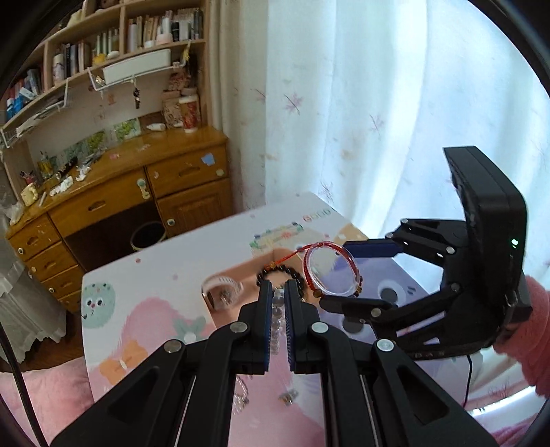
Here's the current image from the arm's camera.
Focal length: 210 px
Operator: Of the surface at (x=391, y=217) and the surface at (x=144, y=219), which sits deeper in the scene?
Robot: surface at (x=144, y=219)
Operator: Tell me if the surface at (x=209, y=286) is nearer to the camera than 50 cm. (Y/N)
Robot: Y
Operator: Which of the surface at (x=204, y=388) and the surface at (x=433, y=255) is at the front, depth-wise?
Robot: surface at (x=204, y=388)
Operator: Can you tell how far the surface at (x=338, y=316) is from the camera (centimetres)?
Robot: 32.7
